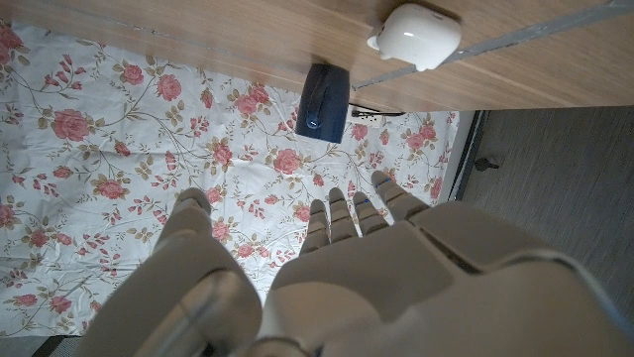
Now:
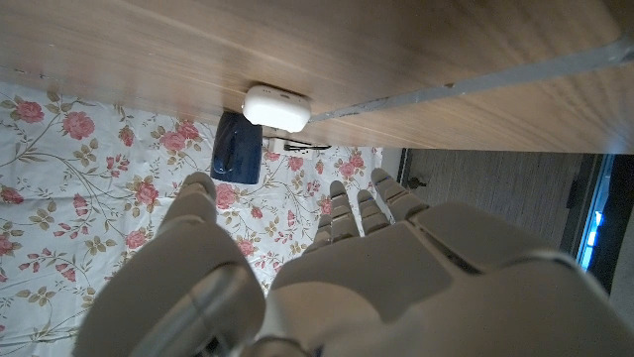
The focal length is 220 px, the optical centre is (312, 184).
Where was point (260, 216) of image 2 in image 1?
[321, 184]
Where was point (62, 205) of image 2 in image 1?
[157, 160]
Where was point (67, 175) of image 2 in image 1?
[161, 133]
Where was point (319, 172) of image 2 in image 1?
[384, 142]
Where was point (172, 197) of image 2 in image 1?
[243, 159]
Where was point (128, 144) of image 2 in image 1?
[208, 106]
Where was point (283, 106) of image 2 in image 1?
[434, 30]
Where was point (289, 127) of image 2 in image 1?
[427, 62]
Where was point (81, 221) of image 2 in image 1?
[171, 175]
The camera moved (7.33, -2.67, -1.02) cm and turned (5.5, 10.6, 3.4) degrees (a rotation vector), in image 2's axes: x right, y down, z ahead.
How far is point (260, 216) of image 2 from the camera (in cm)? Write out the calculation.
Same point in image 1: (321, 184)
Lens distortion: small
With the camera's turn undone = (321, 184) rotated by (-5.5, -10.6, -3.4) degrees = (281, 206)
Parallax in x = 281 - 260 = 21 px
Pixels from centre = 281 - 312 = -31 px
Depth = (focal length * move right - pixels from centre * move ahead) / parallax = (220 * 7.33 - (-31) * (-1.02)) / 21 = (1612.6 - 31.62) / 21 = 1580.98 / 21 = 75.3 cm
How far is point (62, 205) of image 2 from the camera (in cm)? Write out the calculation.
Same point in image 1: (157, 160)
Lens distortion: small
With the camera's turn undone = (157, 160) rotated by (-5.5, -10.6, -3.4) degrees = (86, 191)
Parallax in x = 86 - 62 = 24 px
Pixels from centre = 86 - 312 = -226 px
Depth = (focal length * move right - pixels from centre * move ahead) / parallax = (220 * 7.33 - (-226) * (-1.02)) / 24 = (1612.6 - 230.52) / 24 = 1382.08 / 24 = 57.6 cm
